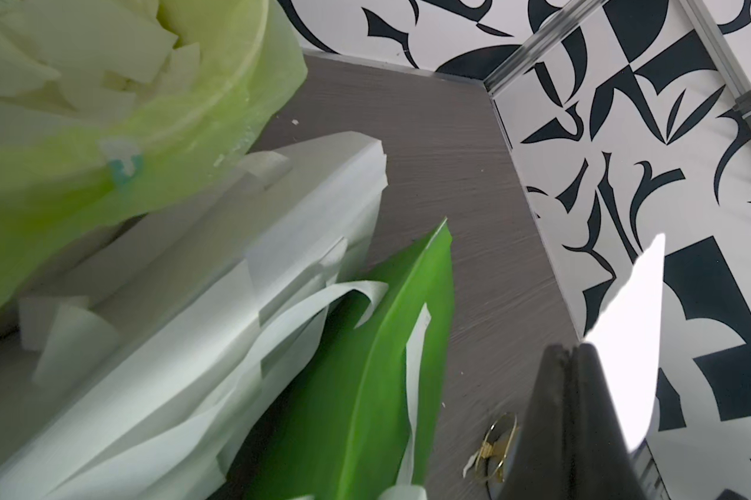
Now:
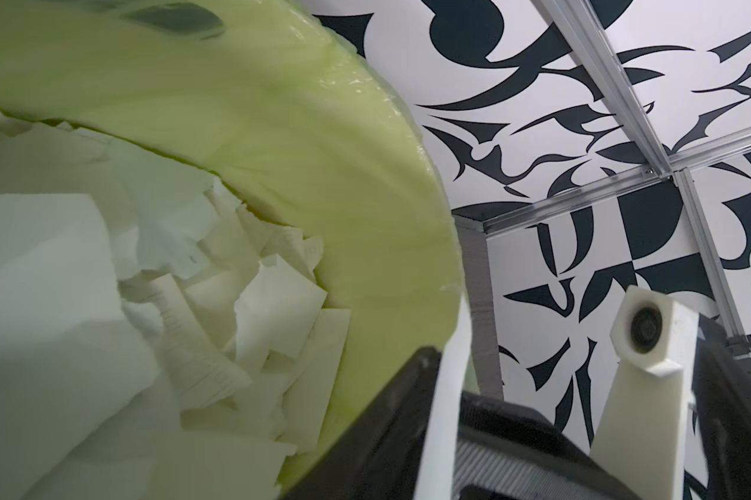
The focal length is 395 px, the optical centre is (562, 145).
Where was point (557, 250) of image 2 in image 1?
[557, 82]
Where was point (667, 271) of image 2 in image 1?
[665, 61]
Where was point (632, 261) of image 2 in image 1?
[629, 64]
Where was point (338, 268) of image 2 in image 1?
[176, 6]
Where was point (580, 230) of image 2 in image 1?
[574, 55]
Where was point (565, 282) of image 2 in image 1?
[571, 109]
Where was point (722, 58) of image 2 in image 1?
out of view
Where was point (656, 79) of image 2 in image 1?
out of view
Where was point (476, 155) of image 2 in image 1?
out of view
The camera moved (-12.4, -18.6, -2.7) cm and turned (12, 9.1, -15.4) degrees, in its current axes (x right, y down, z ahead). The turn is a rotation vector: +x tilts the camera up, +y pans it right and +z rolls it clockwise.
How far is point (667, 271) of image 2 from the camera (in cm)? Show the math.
Match in image 1: (665, 61)
Lens distortion: small, but non-square pixels can throw off triangulation
Depth by eye ≈ 78.6 cm
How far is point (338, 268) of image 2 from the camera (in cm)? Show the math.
Match in image 1: (176, 6)
Lens distortion: small, but non-square pixels can throw off triangulation
Depth by eye ≈ 27.0 cm
